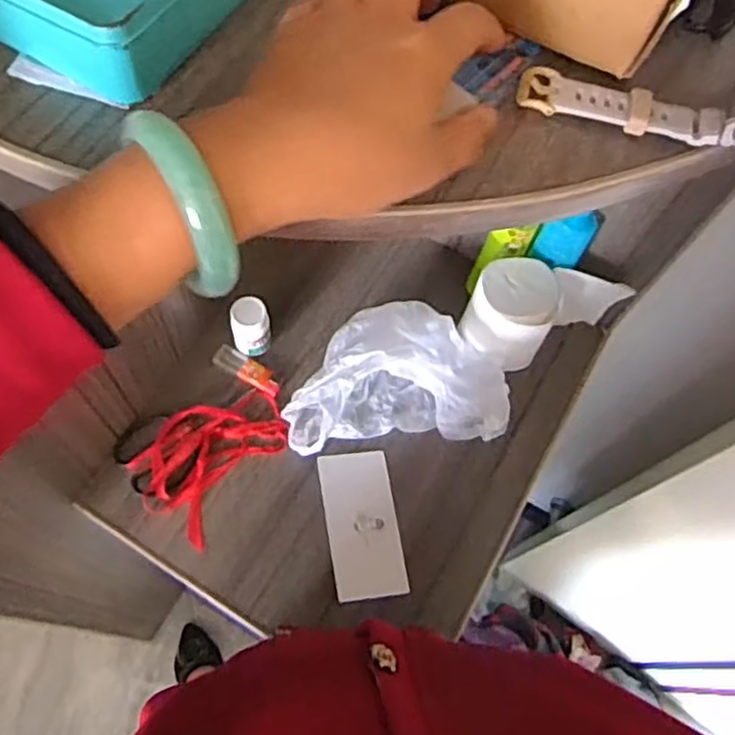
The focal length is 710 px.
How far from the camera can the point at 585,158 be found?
30.7 centimetres

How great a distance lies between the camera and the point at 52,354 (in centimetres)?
21.4

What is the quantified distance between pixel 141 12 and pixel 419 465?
537mm

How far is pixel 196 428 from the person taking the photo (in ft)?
2.324

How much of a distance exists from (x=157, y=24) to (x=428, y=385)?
436mm

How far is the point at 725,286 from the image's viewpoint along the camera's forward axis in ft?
2.972

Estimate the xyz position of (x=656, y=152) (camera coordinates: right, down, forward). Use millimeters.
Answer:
(124, -93, 309)

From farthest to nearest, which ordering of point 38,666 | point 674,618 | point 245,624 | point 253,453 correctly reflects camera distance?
point 38,666 > point 674,618 > point 253,453 > point 245,624

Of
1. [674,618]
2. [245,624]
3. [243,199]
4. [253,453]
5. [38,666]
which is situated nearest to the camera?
[243,199]

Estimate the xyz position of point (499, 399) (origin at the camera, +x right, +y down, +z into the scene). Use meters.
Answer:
(0.122, 0.029, 0.664)

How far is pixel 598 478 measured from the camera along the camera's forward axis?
1.208 m

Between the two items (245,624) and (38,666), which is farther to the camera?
(38,666)

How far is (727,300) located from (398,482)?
0.504 metres

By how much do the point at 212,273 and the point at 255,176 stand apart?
0.035 metres

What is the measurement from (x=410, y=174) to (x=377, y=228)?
39mm

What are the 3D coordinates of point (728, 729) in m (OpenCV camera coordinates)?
(0.628, 0.631, 1.294)

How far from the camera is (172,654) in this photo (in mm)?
1342

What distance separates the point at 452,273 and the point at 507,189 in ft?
1.739

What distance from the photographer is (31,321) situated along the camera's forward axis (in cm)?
20.4

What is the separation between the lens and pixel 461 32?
275mm

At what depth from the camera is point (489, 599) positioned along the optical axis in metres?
1.371

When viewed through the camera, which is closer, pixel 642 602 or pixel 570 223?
pixel 570 223

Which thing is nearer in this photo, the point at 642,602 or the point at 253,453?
the point at 253,453
